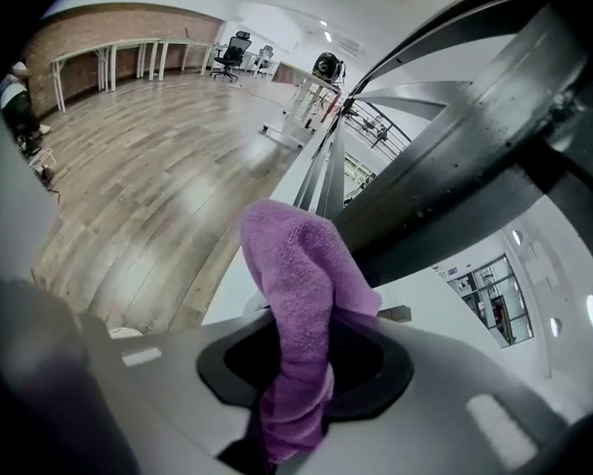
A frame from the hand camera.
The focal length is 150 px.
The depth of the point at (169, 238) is two feet.
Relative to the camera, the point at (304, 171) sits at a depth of four feet.
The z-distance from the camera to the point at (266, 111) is six feet.
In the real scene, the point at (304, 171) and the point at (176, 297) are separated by four feet, point to point.
